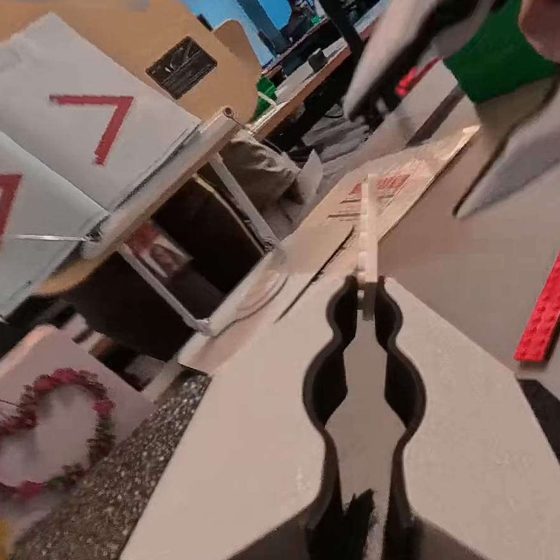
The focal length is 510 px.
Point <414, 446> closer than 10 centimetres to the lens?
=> Yes.
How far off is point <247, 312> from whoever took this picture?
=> Approximately 56.8 centimetres.
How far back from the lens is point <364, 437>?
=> Approximately 29.4 centimetres.
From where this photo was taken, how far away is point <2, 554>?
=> Approximately 42.7 centimetres.
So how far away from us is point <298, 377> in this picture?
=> Approximately 9.5 centimetres.
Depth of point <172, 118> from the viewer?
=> Approximately 52.8 centimetres.
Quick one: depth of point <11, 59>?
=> Approximately 51.6 centimetres.
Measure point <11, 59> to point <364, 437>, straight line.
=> Approximately 45.6 centimetres.
